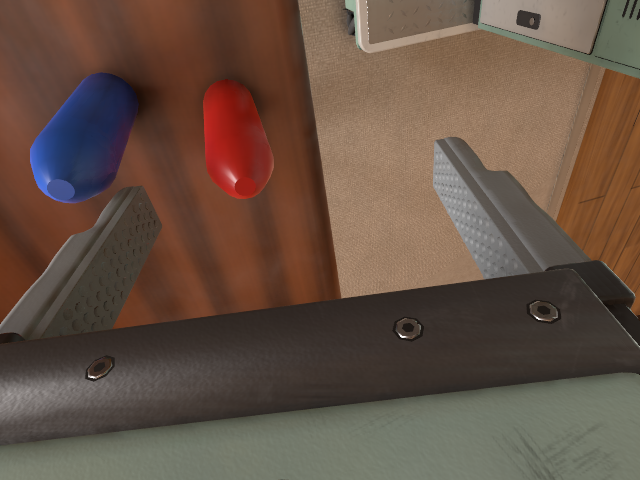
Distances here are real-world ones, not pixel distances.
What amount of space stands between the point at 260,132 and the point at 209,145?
0.073 ft

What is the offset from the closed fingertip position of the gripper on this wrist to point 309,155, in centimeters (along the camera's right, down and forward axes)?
(0.5, -3.4, 9.9)

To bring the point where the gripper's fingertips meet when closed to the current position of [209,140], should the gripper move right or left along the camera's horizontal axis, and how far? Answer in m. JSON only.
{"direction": "left", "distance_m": 0.034}

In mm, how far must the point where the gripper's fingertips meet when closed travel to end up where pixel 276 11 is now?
106

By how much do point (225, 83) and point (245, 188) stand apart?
0.088m

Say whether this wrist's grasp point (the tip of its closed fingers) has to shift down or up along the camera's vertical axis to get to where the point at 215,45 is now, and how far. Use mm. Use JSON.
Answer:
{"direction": "up", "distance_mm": 79}

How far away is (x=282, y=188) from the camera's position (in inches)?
10.18

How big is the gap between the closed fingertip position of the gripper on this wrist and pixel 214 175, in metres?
0.031

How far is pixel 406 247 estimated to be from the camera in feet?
4.630

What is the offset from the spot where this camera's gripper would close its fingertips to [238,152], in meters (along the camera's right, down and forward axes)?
(-0.019, -0.012, -0.005)

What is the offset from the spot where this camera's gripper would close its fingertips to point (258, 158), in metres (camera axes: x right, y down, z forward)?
(-0.012, -0.010, -0.002)

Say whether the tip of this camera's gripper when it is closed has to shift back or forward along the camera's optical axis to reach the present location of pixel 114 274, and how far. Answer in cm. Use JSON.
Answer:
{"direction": "back", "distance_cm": 3.0}

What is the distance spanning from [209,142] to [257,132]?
0.020 metres

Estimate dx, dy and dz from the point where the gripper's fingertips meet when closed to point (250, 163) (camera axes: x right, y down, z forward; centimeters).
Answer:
(-1.5, -0.7, -0.5)

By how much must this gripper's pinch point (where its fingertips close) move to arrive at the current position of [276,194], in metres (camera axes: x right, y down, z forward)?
(-0.018, -0.009, 0.109)

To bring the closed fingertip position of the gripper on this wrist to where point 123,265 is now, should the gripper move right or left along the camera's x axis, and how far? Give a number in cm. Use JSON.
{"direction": "left", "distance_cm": 5.3}

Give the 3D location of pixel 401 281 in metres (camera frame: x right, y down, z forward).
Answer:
(0.322, 0.164, 1.519)

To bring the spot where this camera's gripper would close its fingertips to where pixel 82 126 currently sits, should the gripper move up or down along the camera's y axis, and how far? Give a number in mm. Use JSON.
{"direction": "up", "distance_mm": 20}

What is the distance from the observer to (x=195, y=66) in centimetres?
20.2

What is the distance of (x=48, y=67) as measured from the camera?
0.186 meters
